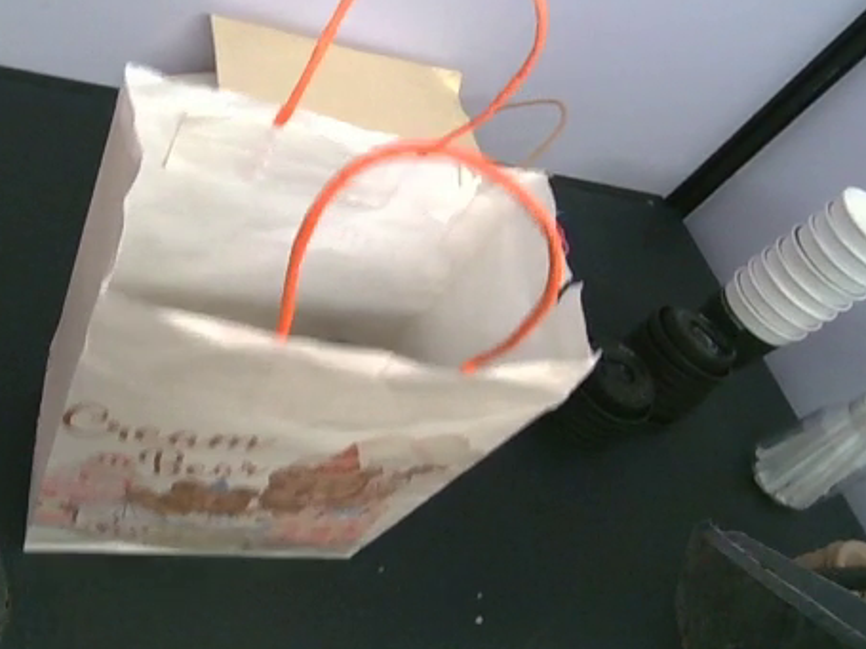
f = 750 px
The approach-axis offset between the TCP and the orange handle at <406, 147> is 11.0 inches.
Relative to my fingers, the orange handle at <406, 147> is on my right.
